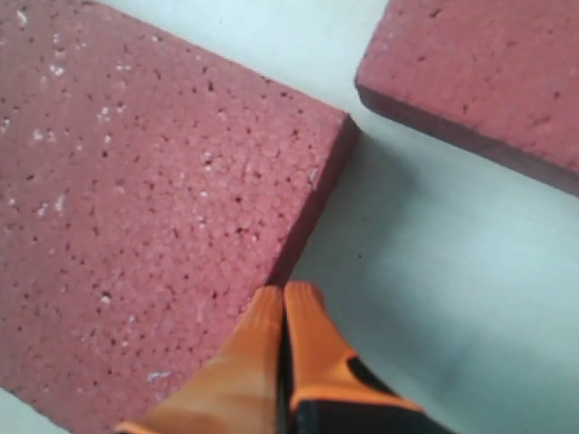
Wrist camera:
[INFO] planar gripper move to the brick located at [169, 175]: left by 3 cm / up by 4 cm
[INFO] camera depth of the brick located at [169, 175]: 12 cm
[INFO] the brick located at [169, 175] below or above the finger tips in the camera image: above
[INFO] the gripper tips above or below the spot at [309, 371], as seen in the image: above
